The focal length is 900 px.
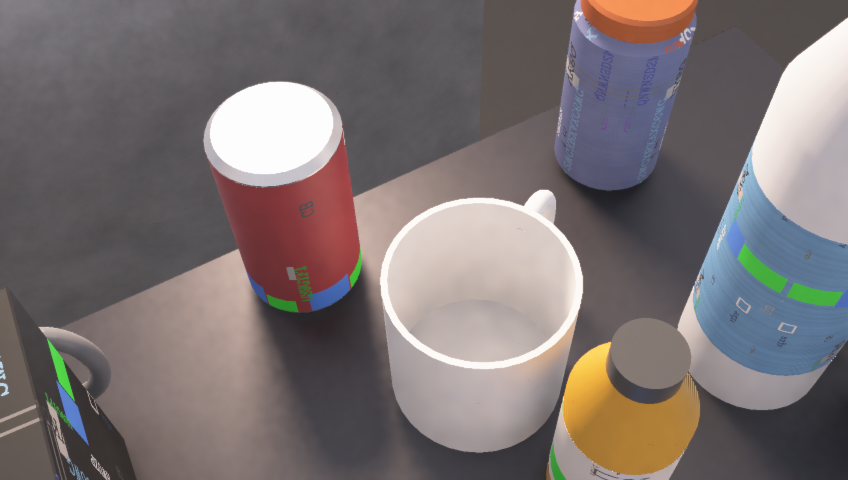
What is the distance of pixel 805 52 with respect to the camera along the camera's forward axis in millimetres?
342

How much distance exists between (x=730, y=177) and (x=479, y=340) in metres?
0.196

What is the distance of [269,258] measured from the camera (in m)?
0.460

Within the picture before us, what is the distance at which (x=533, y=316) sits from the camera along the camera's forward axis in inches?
19.38

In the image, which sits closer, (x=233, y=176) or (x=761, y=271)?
(x=761, y=271)

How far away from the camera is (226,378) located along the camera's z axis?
1.593 ft

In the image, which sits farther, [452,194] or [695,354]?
[452,194]

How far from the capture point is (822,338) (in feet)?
1.328

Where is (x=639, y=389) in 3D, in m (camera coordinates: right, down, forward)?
(0.080, 0.055, 0.333)

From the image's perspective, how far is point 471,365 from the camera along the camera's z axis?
382 millimetres

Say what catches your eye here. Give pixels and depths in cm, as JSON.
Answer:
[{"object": "bottle", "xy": [627, 407], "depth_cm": 34.6}, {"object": "can", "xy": [287, 193], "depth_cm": 41.6}]

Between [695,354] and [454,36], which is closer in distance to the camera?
[695,354]

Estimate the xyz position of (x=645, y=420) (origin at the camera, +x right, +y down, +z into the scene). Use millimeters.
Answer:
(85, 70, 347)

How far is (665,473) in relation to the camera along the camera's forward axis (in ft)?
1.237

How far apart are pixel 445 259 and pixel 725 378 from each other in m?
0.154

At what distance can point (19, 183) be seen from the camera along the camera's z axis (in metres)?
0.865

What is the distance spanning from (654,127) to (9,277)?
72.7 cm

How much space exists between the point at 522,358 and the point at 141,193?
675 mm
